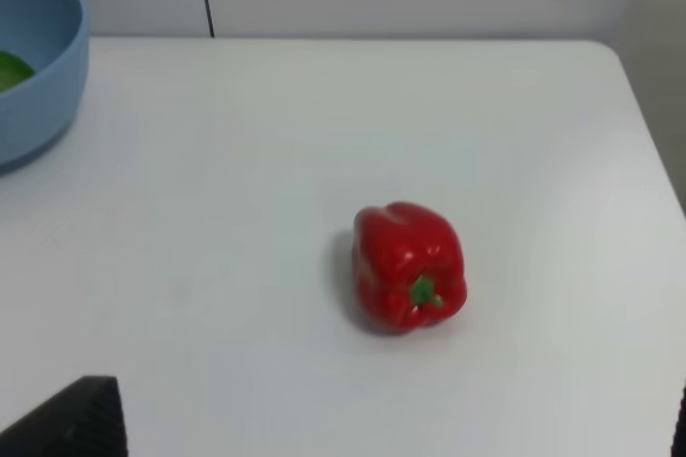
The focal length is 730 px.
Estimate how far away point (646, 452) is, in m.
0.435
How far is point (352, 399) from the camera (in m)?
0.450
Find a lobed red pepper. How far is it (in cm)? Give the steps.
Pixel: (407, 253)
Endpoints: (400, 202), (414, 328)
Span in the image = √((414 − 400)² + (328 − 202)²) = 127 px
Actual span ≈ 8.5 cm
Depth = focal length × actual span ÷ span in the image = 730 × 8.5 ÷ 127 = 48.9 cm
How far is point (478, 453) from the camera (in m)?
0.430
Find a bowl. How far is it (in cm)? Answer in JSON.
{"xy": [44, 21], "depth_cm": 59.6}
